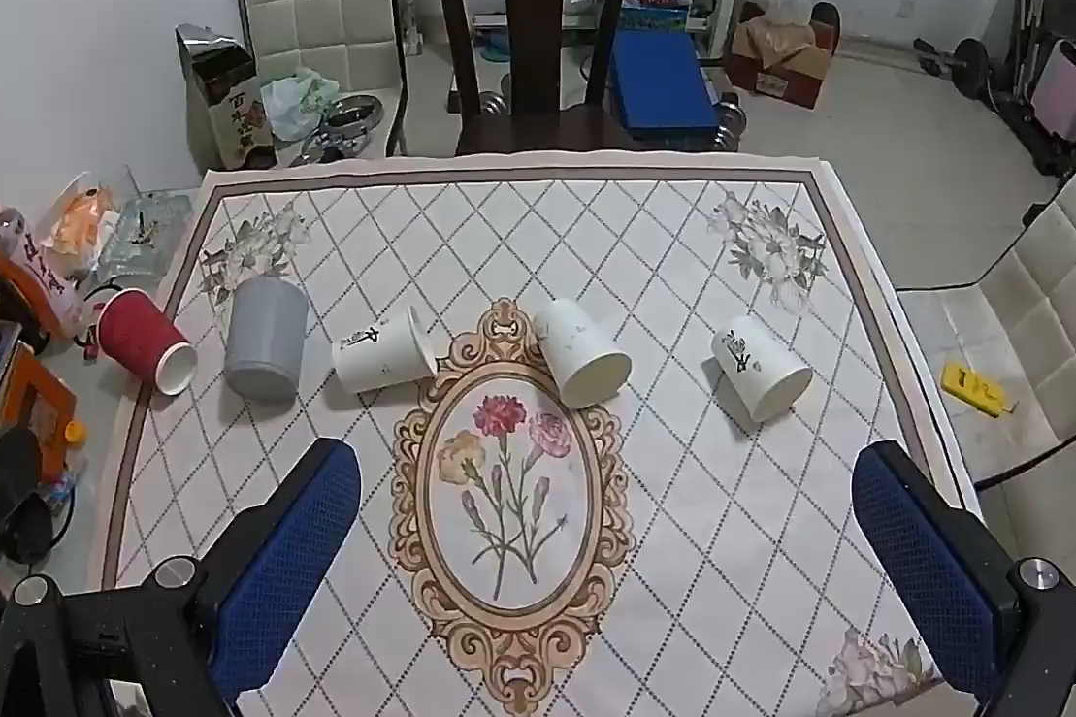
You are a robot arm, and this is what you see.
To get rid of the red ribbed paper cup at <145, 345> with a single half-width crop, which side should I cut away, left or right? -> Left.
A box must be placed so both the white printed cup at <382, 353> and the plain white cup at <581, 350> are to its right in the image. Which one should it sit just beside, the white printed cup at <382, 353> or the plain white cup at <581, 350>? -> The white printed cup.
Scanning the image like a line of English text, which would you come to first, the plain white cup at <581, 350> or the red ribbed paper cup at <145, 345>? -> The red ribbed paper cup.
